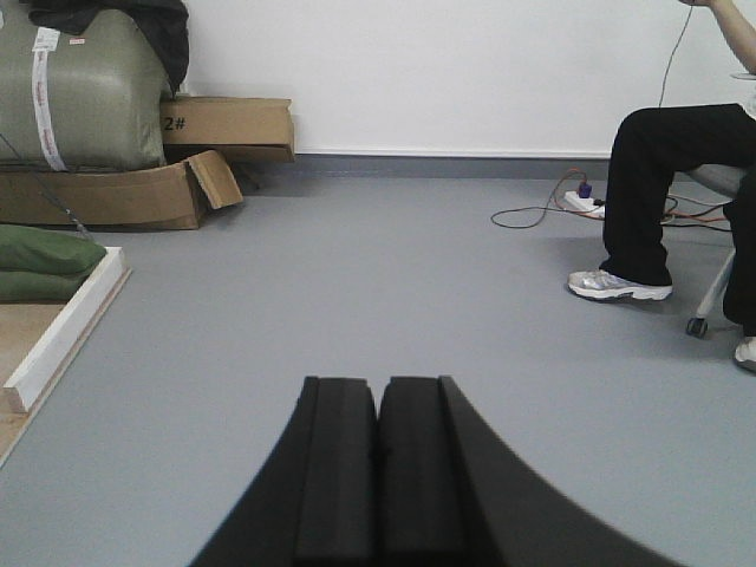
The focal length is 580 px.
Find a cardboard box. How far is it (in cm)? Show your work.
Location: (245, 129)
Endpoints: (227, 97), (227, 160)
Apparent size = 160 − 97 = 63 px
True size ≈ 25.8 cm
Distance = focal length × true size / apparent size = 580 × 25.8 / 63 = 237.5 cm
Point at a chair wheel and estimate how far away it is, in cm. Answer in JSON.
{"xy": [697, 327], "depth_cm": 169.1}
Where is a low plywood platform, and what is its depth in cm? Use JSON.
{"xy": [43, 336], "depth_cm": 148.1}
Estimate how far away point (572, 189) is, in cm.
263.0
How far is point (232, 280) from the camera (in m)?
1.917
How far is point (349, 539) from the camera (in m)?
0.083
